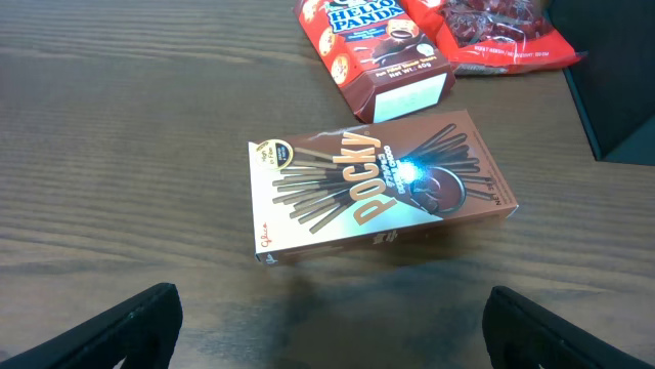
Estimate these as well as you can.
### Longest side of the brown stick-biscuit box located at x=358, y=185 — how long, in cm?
Around 14.5 centimeters.

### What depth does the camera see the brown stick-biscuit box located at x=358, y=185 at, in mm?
Around 194 millimeters.

